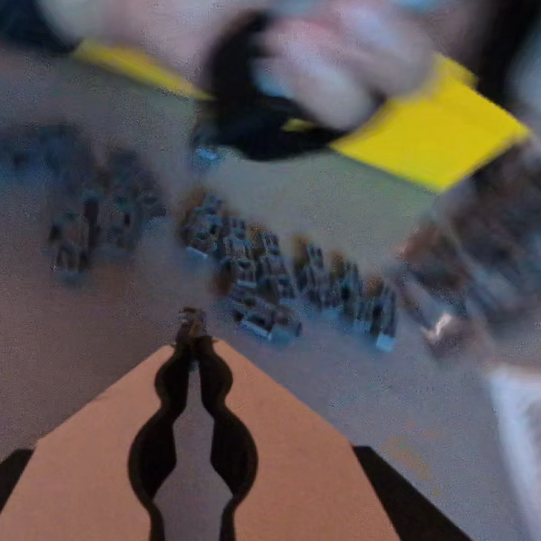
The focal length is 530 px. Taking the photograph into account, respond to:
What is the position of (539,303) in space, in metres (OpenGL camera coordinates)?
(0.055, -0.009, -0.123)

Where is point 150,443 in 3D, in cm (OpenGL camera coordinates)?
(-2.3, -3.2, -9.4)

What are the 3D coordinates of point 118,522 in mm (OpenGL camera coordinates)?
(-23, -37, -72)

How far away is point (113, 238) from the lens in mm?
213

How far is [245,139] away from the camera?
0.538 feet

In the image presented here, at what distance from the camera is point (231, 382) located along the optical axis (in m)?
0.111

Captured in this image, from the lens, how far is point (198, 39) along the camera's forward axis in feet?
0.555

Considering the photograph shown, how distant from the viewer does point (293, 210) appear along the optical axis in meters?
0.293

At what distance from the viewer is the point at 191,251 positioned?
0.764 feet

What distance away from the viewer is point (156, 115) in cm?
28.2

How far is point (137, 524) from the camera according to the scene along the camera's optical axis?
0.235 feet

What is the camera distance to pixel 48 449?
8.6cm
